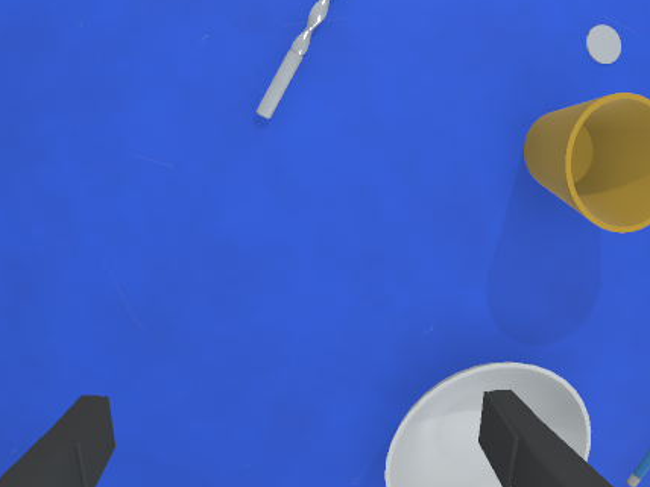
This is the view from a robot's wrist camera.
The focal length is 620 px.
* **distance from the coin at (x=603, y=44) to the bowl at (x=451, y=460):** 292 mm.
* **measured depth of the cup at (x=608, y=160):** 345 mm.
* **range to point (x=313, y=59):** 345 mm.
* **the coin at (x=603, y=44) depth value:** 349 mm.
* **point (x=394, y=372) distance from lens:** 388 mm.
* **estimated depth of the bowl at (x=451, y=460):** 400 mm.
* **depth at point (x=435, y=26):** 344 mm.
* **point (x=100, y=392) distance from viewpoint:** 380 mm.
